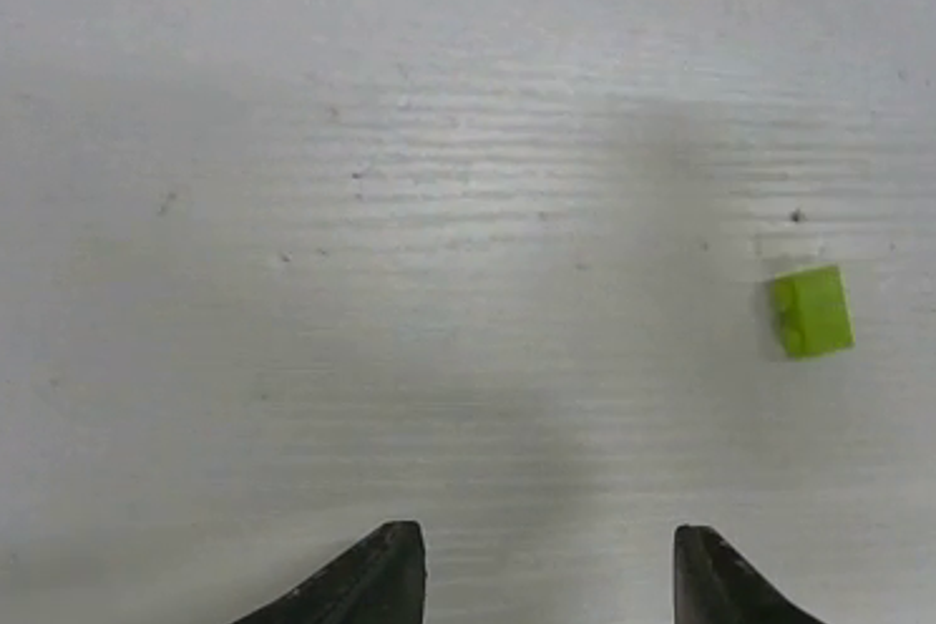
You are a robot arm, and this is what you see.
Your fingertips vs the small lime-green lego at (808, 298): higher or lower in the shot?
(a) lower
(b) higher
(a) lower
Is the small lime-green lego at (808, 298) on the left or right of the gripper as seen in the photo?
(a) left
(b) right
(b) right
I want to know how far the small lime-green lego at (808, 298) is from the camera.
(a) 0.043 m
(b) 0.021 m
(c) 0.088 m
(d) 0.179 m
(d) 0.179 m
